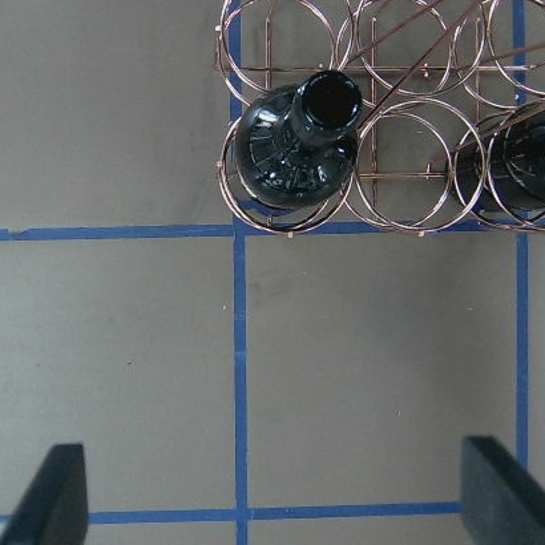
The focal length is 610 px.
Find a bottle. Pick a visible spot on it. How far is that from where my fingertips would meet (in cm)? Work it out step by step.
Where the fingertips would meet: pixel (270, 453), depth ~ 16.0 cm
Bottle: pixel (295, 133), depth ~ 28.5 cm
Ahead = object depth - fingertip depth = 28.5 - 16.0 = 12.5 cm
Right of the fingertips ~ 2.0 cm
Down from the fingertips ~ -10.1 cm
Straight-line distance = sqrt(ahead**2 + right**2 + down**2) = sqrt(12.5**2 + 2.0**2 + (-10.1)**2) = 16.2 cm
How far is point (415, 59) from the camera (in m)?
0.512
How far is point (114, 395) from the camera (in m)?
0.511
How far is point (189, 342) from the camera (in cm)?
51.1
